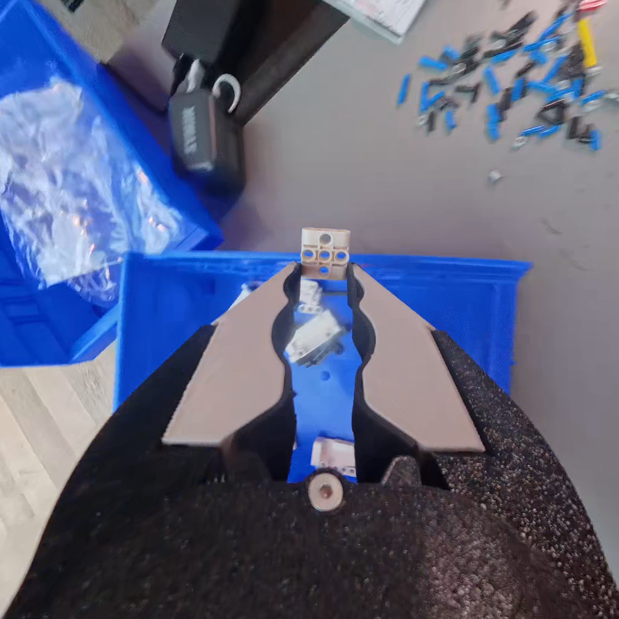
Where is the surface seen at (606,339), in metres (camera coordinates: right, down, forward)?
(0.250, 0.025, 0.238)

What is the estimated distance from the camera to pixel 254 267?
0.794 ft

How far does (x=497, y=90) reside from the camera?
248 millimetres

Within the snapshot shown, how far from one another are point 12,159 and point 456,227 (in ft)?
1.457

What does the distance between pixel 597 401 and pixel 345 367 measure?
0.702ft

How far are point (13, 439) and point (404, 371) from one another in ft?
6.187

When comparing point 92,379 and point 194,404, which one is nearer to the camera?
point 194,404

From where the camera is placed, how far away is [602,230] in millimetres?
235

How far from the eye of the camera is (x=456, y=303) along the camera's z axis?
0.265m

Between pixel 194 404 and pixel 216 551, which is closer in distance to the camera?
pixel 216 551

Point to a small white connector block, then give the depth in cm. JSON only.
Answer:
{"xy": [325, 253], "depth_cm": 14.3}

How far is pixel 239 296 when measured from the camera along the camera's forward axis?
31.0 cm

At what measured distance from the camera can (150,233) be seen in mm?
317

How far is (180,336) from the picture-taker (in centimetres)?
29.4

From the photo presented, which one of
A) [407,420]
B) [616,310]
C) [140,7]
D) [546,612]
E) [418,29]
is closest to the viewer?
[546,612]

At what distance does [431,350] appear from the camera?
0.086m

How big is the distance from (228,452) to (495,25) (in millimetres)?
382

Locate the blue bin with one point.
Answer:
[431, 289]

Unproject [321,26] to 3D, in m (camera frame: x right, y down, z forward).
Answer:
(0.013, -0.282, 0.286)
